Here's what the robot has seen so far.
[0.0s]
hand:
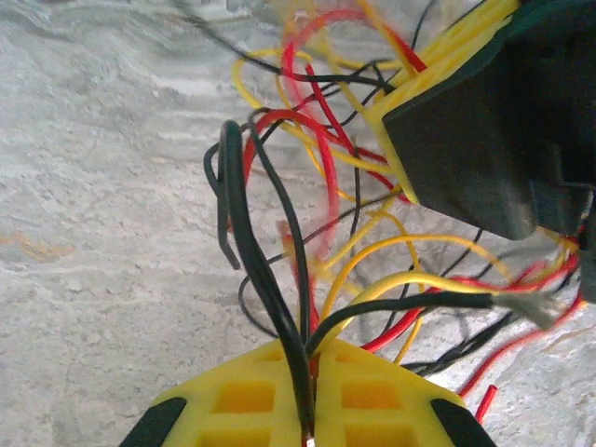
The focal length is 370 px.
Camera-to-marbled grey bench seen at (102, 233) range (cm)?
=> ~14.3 cm
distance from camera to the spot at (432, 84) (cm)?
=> ~9.4 cm
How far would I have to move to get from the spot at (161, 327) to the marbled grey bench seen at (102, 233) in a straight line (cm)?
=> ~4.4 cm
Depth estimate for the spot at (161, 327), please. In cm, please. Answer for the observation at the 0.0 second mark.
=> ~14.2 cm
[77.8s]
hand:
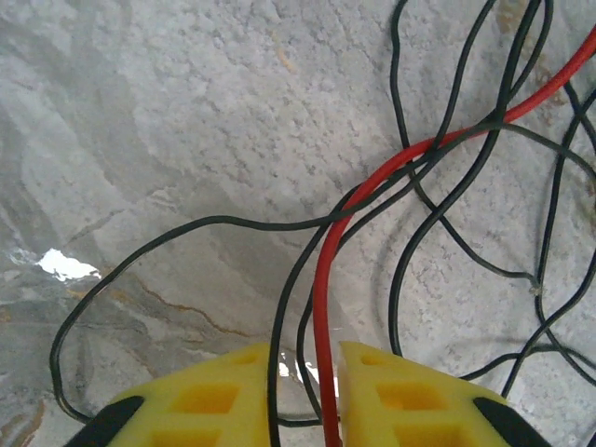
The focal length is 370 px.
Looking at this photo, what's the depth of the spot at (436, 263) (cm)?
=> ~11.1 cm
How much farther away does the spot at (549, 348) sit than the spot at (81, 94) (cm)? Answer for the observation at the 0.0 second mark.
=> ~3.4 cm
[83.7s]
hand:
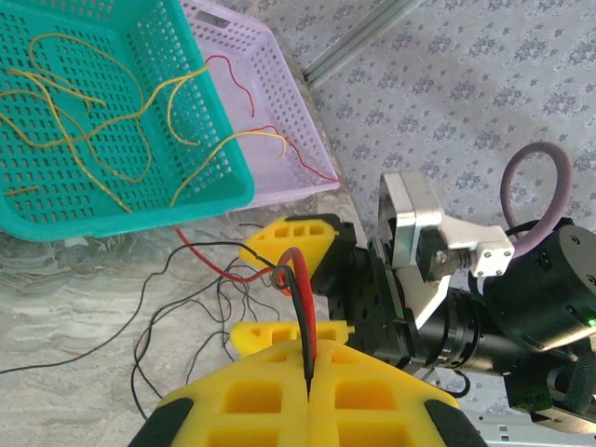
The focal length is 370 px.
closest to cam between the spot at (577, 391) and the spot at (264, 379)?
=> the spot at (264, 379)
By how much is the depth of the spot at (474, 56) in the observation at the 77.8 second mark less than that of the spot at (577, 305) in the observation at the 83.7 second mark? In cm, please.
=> 8.3 cm
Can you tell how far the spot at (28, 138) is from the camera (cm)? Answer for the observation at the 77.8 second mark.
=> ~8.2 cm
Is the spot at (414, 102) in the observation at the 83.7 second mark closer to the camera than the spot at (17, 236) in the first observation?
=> no
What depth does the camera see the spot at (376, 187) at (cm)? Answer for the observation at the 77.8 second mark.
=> ~9.6 cm
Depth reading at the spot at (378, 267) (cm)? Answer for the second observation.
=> ~10.7 cm
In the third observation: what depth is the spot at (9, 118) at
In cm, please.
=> ~36.6 cm
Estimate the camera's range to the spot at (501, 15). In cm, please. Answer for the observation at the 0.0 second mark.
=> ~9.3 cm
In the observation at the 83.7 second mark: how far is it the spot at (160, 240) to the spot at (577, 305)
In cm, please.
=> ~40.8 cm
